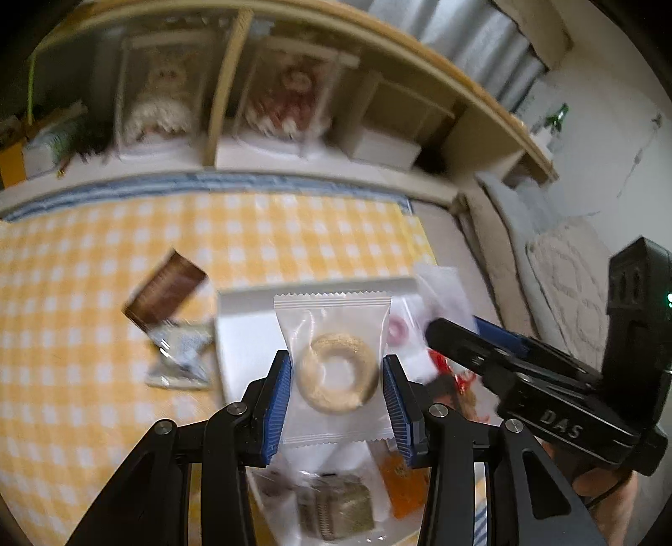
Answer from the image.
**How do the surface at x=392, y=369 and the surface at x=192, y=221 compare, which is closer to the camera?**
The surface at x=392, y=369.

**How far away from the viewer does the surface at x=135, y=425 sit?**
16.0 cm.

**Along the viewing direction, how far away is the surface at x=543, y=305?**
46.1 cm.

